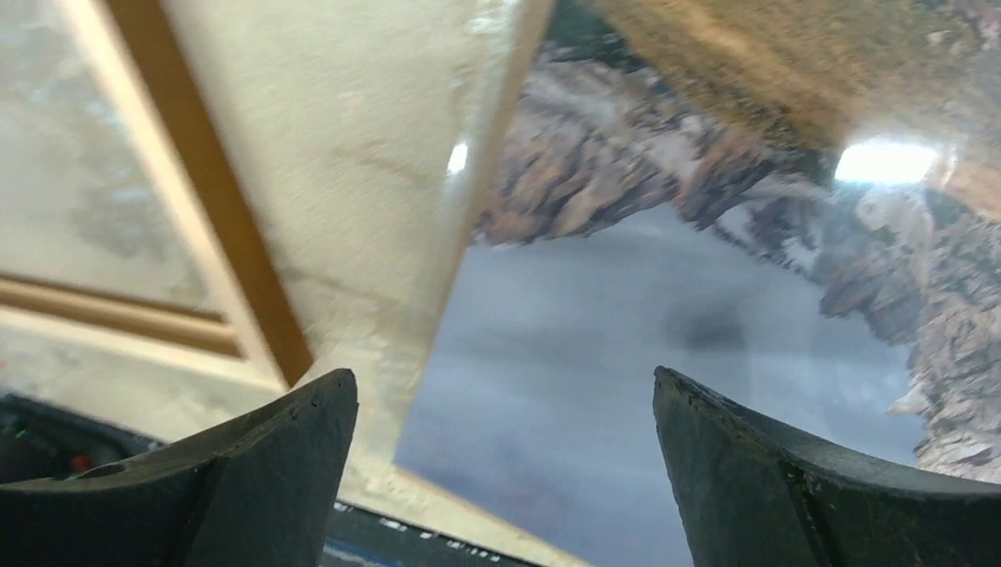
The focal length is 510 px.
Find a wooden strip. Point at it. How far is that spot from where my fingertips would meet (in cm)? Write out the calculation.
Where the fingertips would meet: at (503, 381), depth ≈ 14.8 cm
Wooden strip: at (126, 40), depth ≈ 14.3 cm
Forward = object depth − fingertip depth = 14.3 − 14.8 = -0.5 cm
Right of the fingertips ≈ -10.6 cm
Down from the fingertips ≈ -9.7 cm
Straight-line distance = √(forward² + right² + down²) = √((-0.5)² + (-10.6)² + (-9.7)²) = 14.4 cm
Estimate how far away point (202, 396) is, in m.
0.302
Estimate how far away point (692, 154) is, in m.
0.123
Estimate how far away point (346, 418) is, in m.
0.135
